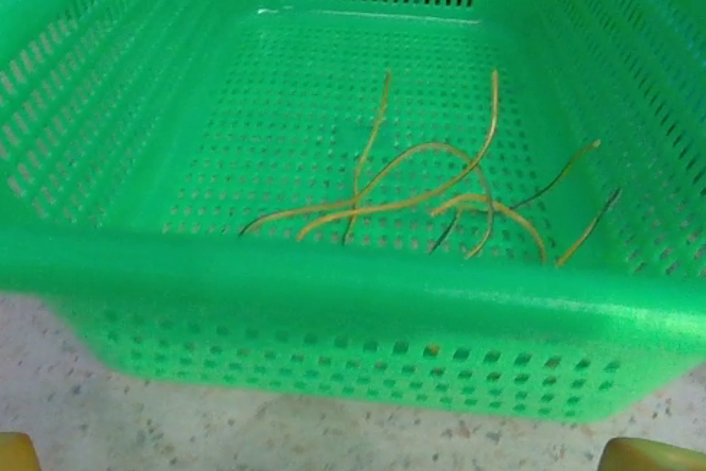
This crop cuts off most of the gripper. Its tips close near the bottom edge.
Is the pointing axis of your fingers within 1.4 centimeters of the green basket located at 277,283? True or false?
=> false
